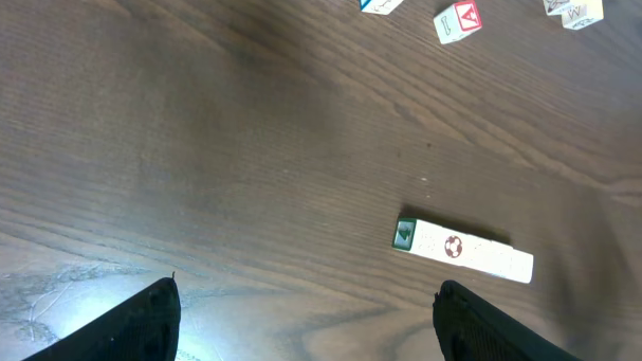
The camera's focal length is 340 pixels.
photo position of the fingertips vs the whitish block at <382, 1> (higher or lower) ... lower
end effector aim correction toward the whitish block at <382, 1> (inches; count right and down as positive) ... (2.7, -3.1)
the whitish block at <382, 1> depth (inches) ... 12.3
